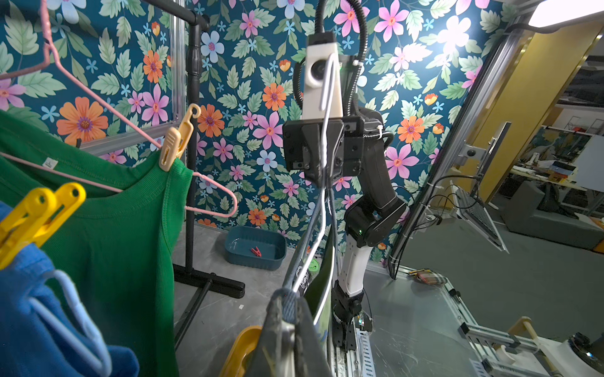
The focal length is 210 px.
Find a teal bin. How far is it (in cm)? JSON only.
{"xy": [244, 237], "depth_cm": 96.2}
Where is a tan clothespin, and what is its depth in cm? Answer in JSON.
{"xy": [177, 138], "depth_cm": 20.9}
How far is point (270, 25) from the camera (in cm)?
71.1
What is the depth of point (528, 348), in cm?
77.4
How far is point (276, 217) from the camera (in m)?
1.017
